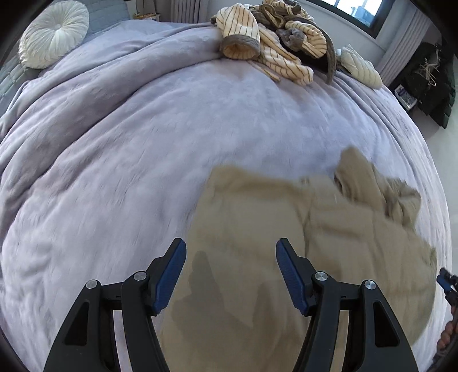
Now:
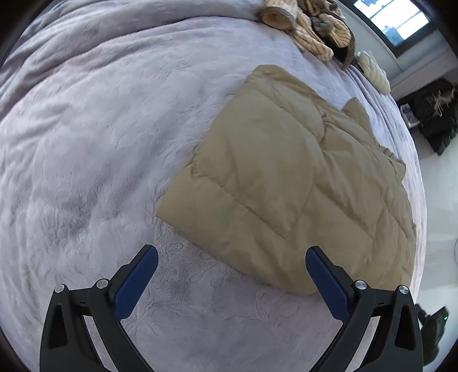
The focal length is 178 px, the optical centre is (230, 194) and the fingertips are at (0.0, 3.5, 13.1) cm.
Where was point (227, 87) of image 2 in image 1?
[187, 202]
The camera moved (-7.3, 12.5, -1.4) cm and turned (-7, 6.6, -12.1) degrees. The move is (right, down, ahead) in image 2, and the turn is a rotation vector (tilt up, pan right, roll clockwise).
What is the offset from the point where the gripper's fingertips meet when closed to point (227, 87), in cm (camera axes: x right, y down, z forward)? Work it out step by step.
In image 1: (187, 202)
Lens distortion: too large to triangulate
Estimated depth ~ 23.5 cm
Right of the camera ~ -0.5 cm
Down from the camera ~ -16.2 cm
From the fingertips = (right, down, depth) - fingertips = (-0.5, -16.2, 23.5) - (0.0, 3.5, 13.1) = (-0.5, -19.7, 10.4) cm
Between the fingers? no
